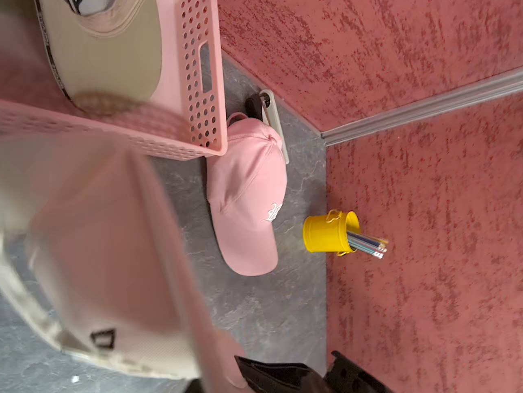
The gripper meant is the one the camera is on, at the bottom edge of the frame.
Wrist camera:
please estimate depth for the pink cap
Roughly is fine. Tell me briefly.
Around 44 cm.
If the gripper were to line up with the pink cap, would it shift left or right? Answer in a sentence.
That's left.
